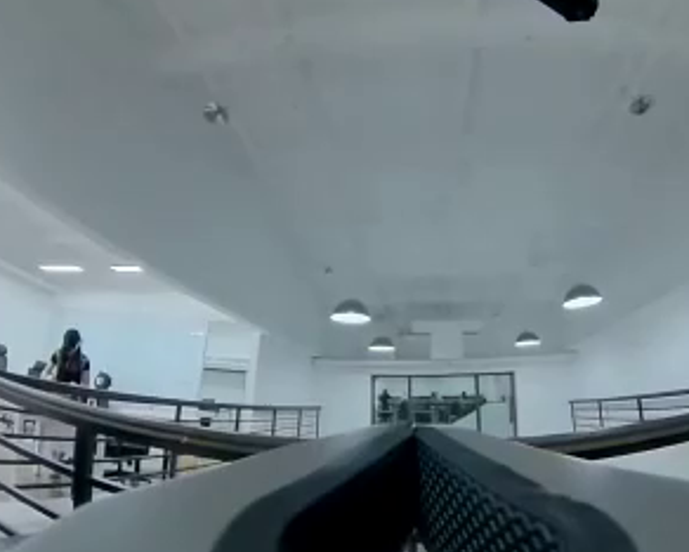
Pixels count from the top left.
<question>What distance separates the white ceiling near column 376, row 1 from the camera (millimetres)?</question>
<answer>The white ceiling near column 376, row 1 appears at a camera distance of 2063 mm.</answer>
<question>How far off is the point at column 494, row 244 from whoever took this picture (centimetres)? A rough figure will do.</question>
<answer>From the viewpoint of this photo, the point at column 494, row 244 is 508 cm away.</answer>
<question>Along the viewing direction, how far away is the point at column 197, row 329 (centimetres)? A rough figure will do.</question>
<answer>Relative to the camera, the point at column 197, row 329 sits at a depth of 578 cm.</answer>
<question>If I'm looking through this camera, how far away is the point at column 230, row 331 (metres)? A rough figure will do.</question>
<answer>From the viewpoint of this photo, the point at column 230, row 331 is 5.92 m away.</answer>
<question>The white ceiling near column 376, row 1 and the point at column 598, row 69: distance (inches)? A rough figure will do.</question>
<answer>Between the white ceiling near column 376, row 1 and the point at column 598, row 69, the distance is 75 in.</answer>
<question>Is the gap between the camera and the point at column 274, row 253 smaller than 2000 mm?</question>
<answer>no</answer>
